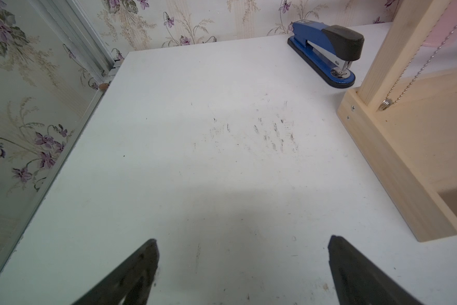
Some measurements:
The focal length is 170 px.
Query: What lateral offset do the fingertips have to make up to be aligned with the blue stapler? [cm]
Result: Right 11.5 centimeters.
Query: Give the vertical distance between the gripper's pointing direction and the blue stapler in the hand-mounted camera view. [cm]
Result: Up 9.9 centimeters.
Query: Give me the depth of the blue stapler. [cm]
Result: Around 26.2 centimeters.
